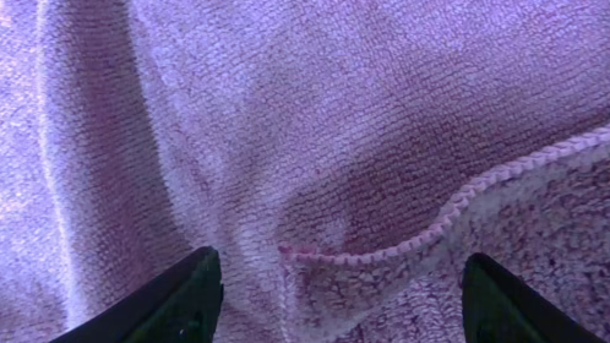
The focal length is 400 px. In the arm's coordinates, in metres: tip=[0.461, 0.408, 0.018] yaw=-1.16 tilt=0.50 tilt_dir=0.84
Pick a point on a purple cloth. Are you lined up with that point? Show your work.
Purple cloth: pixel (244, 83)
Where the gripper would land: (341, 280)
Error right in the image ≈ -0.036 m
Error up in the image ≈ 0.052 m
Image right, in the arm's axes = (cos(yaw), sin(yaw)) = (cos(-1.16), sin(-1.16)) = (0.399, -0.917)
Image up, in the arm's axes = (-sin(yaw), cos(yaw)) = (0.917, 0.399)
Move = error right × image right + error up × image up = -0.036 × (0.399, -0.917) + 0.052 × (0.917, 0.399) = (0.033, 0.054) m
Goal = tip + move = (0.461, 0.408) + (0.033, 0.054) = (0.494, 0.462) m
Distance to move = √(0.033² + 0.054²) = 0.063 m
Lined up (within 0.02 m)? 0.063 ≥ 0.02, so no
